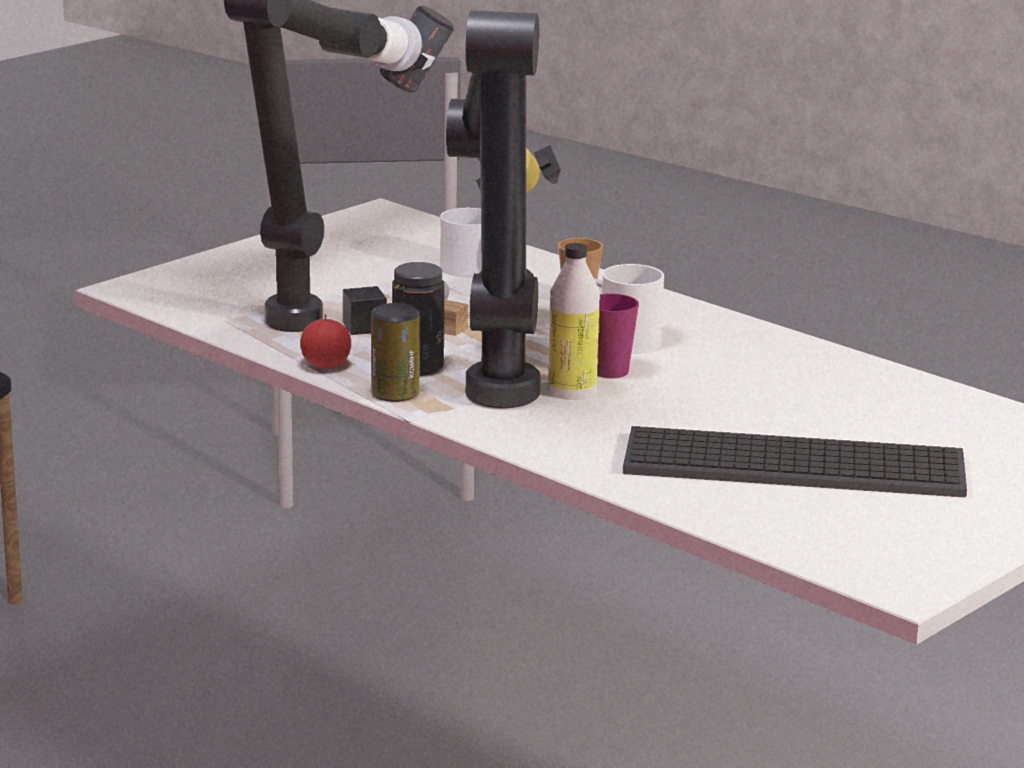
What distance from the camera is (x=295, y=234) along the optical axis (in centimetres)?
356.6

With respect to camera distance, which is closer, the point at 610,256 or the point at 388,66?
the point at 388,66

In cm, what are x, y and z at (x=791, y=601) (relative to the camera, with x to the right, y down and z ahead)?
(54.3, 42.3, 484.0)

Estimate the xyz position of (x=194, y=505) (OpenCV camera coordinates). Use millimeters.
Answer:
(-663, 254, 5199)

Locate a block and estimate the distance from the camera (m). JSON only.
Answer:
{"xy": [360, 308], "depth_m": 3.602}

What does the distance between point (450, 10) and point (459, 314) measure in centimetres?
436.2

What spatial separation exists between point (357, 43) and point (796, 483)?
0.968 m

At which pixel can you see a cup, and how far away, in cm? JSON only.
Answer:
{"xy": [616, 334], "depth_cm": 344.6}

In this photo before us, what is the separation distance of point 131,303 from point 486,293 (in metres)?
0.664

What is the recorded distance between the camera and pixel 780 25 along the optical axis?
7.106 metres

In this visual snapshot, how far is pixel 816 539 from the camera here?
3013mm

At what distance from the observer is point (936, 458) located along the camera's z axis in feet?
10.505

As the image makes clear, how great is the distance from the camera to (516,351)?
3366 mm

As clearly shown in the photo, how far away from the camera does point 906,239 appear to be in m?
6.870

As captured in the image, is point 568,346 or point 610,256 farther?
point 610,256

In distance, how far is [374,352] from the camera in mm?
3370

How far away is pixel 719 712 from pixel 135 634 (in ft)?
3.629

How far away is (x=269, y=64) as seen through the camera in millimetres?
3432

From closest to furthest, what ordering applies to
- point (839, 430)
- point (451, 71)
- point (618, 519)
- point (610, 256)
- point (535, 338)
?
point (618, 519) → point (839, 430) → point (535, 338) → point (451, 71) → point (610, 256)
